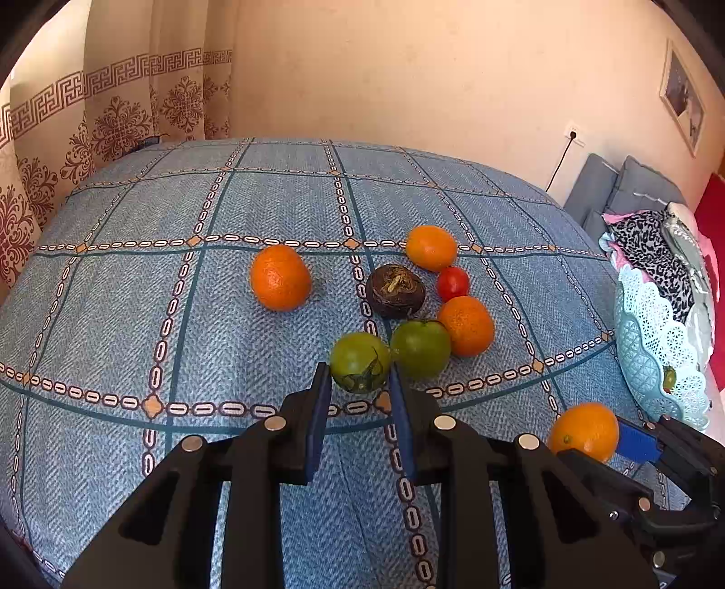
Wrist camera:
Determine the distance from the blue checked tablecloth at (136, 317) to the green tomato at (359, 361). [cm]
I get 14.5 centimetres.
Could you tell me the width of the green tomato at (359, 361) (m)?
My estimate is 0.026 metres.
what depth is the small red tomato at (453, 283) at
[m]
Roughly 0.188 metres.
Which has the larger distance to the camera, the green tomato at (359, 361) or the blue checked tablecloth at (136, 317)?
The blue checked tablecloth, I'd say.
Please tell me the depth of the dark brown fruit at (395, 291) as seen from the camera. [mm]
Estimated at 172 millimetres.
